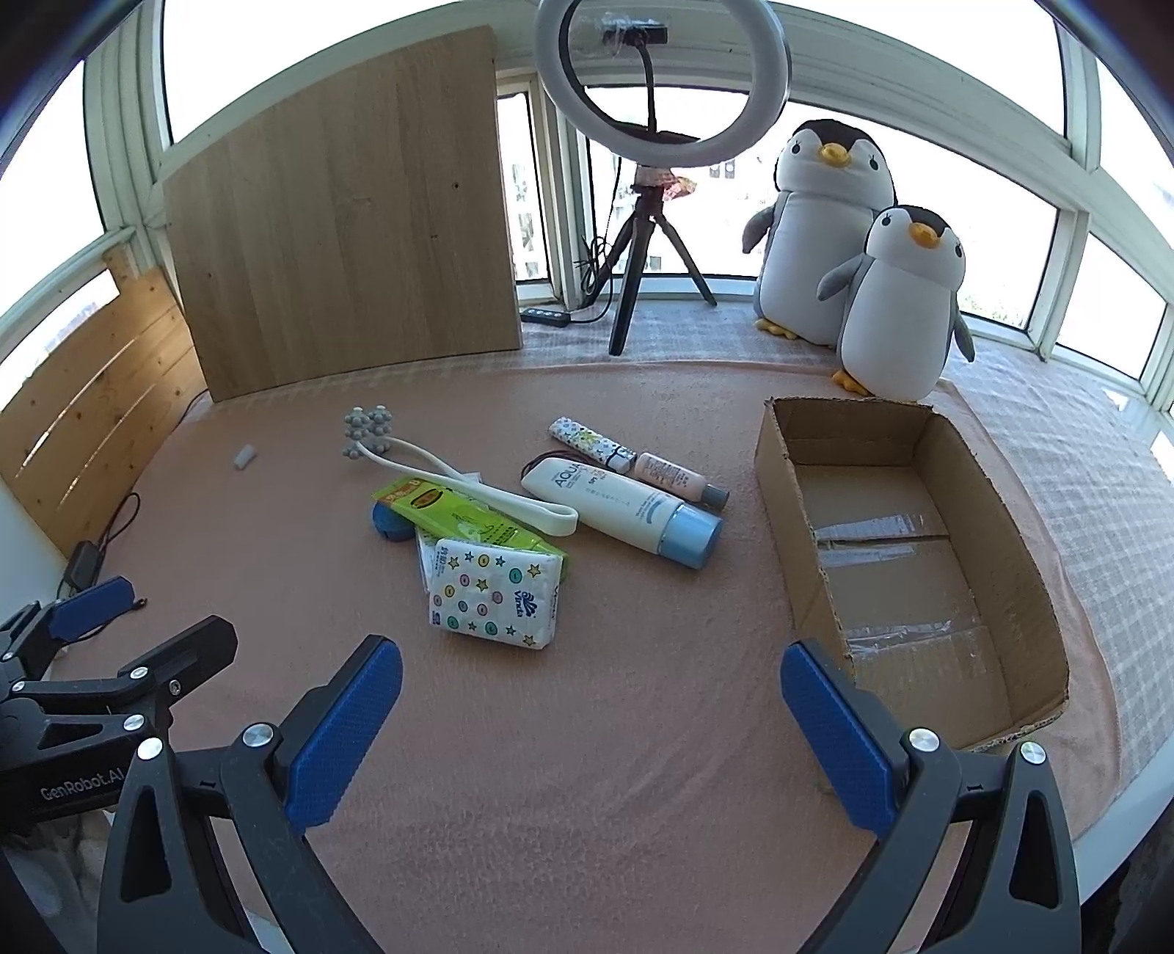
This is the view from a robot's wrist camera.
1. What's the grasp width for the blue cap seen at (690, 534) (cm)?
3.3 centimetres.
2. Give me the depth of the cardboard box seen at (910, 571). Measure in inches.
10.5 inches.
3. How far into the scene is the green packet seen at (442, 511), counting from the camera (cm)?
31.1 centimetres.
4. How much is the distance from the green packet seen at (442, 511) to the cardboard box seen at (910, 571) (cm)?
34.5 centimetres.
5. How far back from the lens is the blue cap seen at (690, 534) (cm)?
28.0 centimetres.
